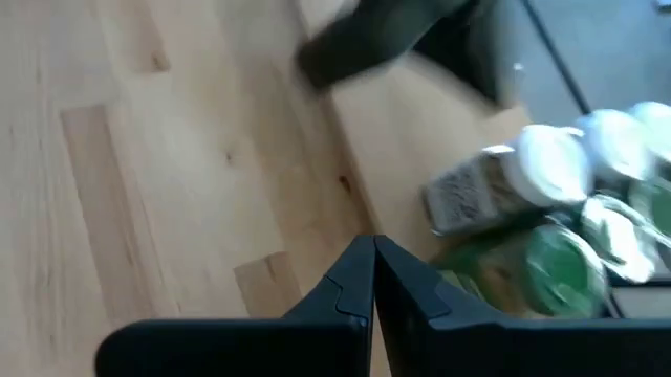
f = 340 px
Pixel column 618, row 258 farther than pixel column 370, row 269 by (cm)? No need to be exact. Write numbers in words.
Ten centimetres

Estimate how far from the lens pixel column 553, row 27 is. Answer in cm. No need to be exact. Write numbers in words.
One hundred eighty centimetres

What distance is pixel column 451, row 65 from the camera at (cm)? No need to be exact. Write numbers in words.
Nineteen centimetres

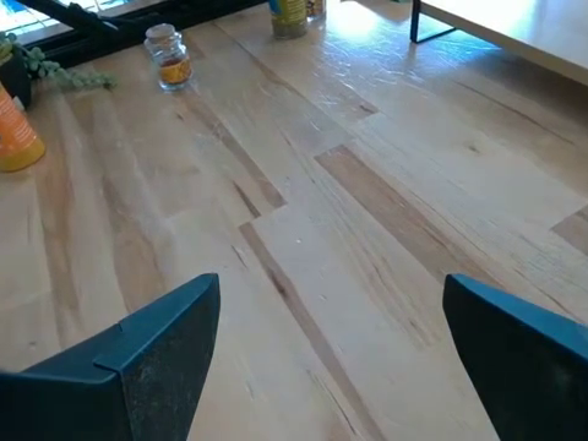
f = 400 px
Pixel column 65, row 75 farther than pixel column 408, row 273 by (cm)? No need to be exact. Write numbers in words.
Twenty-two centimetres

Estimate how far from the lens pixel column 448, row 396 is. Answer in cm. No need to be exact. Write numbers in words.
Twenty centimetres

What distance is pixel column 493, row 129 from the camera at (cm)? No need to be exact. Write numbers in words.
Thirty-four centimetres

